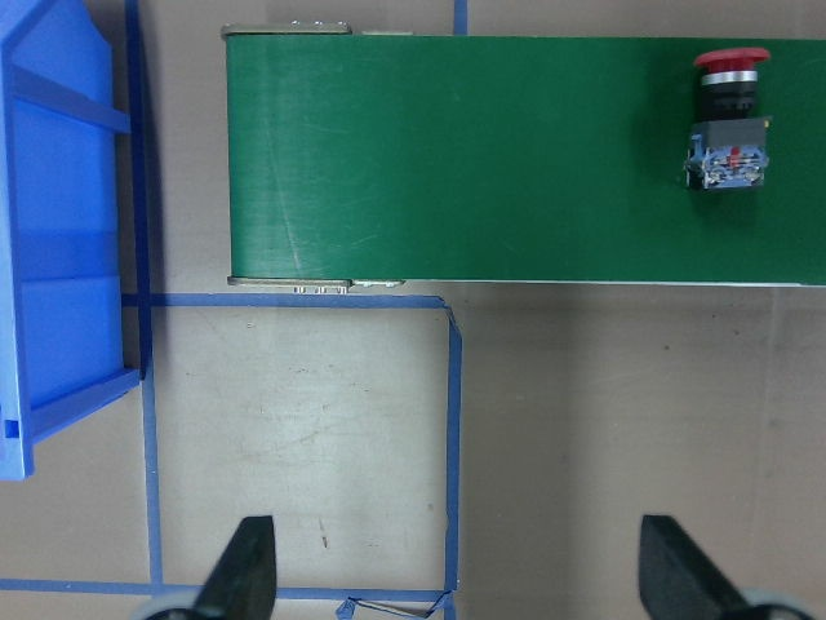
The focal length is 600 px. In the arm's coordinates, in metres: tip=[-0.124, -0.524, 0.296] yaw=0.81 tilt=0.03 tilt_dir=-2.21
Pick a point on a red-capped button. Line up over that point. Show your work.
Red-capped button: pixel (738, 58)
Where the gripper would land: (445, 343)
Error right in the image ≈ 0.170 m
Error up in the image ≈ 0.181 m
Image right, in the arm's axes = (cos(yaw), sin(yaw)) = (cos(0.81), sin(0.81)) = (0.689, 0.724)
Image up, in the arm's axes = (-sin(yaw), cos(yaw)) = (-0.724, 0.689)
Move = error right * image right + error up * image up = 0.170 * (0.689, 0.724) + 0.181 * (-0.724, 0.689) = (-0.014, 0.248) m
New position = tip + move = (-0.124, -0.524) + (-0.014, 0.248) = (-0.138, -0.276) m
Length of the move = sqrt((-0.014)^2 + 0.248^2) = 0.248 m
Lined up to begin with (within 0.02 m)? 0.248 >= 0.02, so no
